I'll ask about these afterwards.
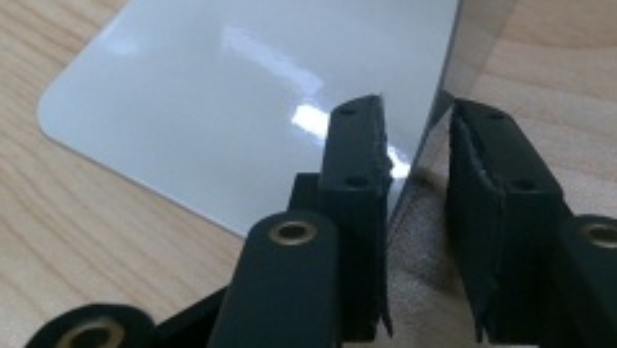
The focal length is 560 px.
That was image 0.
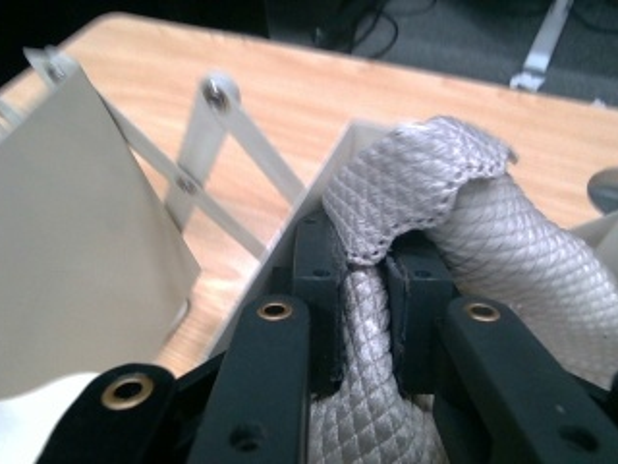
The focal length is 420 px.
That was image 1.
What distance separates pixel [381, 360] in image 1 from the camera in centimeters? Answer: 8 centimeters
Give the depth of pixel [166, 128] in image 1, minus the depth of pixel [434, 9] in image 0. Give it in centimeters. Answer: 21 centimeters
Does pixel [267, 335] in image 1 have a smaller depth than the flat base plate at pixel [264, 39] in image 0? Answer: yes
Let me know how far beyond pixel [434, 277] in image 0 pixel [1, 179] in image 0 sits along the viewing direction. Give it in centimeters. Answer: 2 centimeters
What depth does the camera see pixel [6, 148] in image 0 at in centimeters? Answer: 13 centimeters
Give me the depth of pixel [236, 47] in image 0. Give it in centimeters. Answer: 13 centimeters
